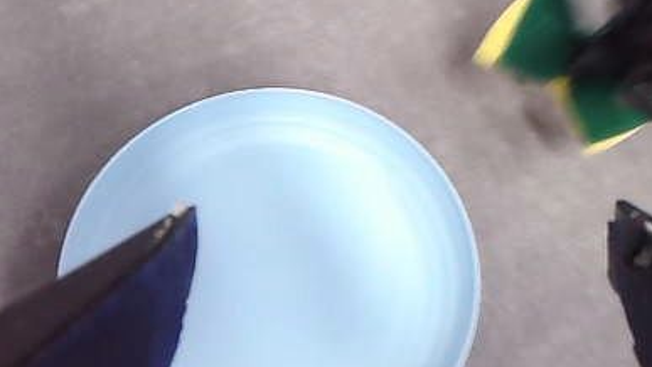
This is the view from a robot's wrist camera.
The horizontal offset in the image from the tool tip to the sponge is 8.0cm to the right.
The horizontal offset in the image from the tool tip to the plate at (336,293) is 3.5cm to the left.
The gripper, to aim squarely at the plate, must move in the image down.
